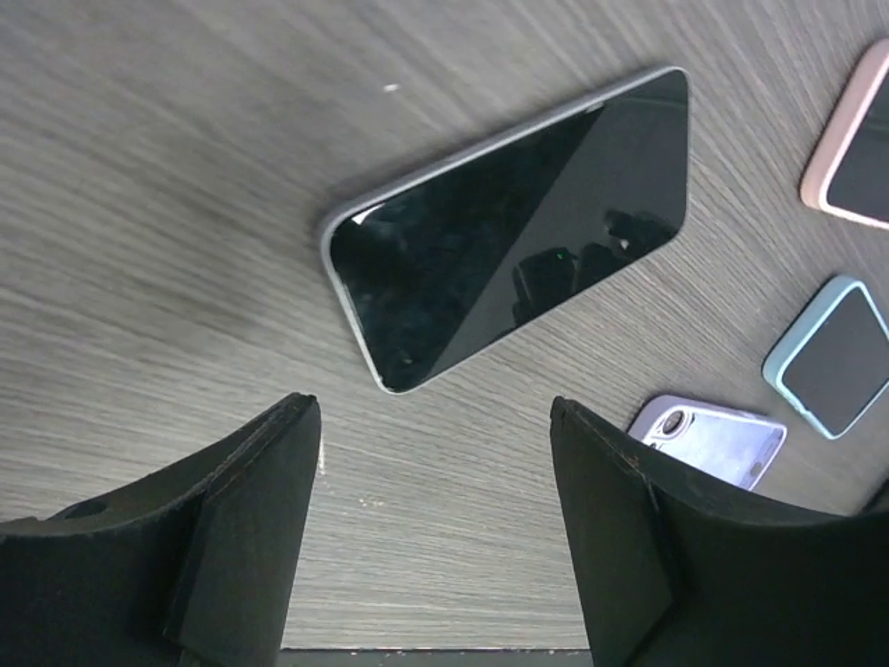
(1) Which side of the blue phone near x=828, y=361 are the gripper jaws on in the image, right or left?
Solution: left
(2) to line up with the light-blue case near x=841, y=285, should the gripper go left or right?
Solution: right
